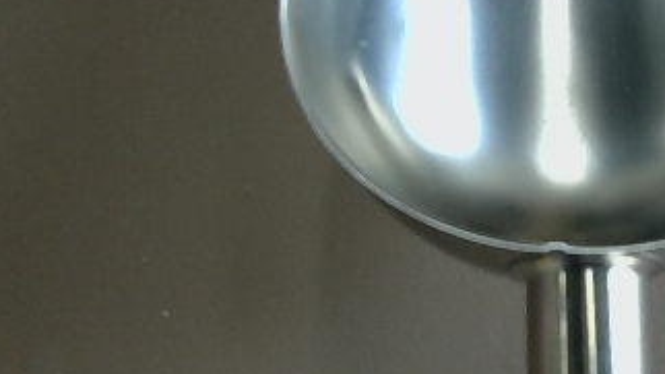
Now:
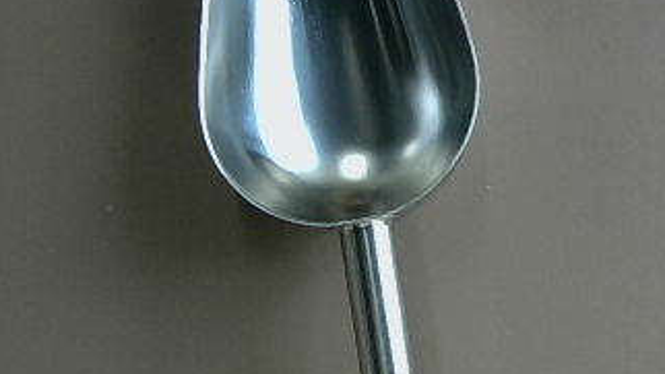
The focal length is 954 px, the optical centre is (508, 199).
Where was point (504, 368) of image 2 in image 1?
out of view
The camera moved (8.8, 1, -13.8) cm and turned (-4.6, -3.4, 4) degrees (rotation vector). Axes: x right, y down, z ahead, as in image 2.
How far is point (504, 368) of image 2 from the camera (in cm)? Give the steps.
In image 1: out of view, so can't triangulate
Estimated depth ≈ 37.0 cm
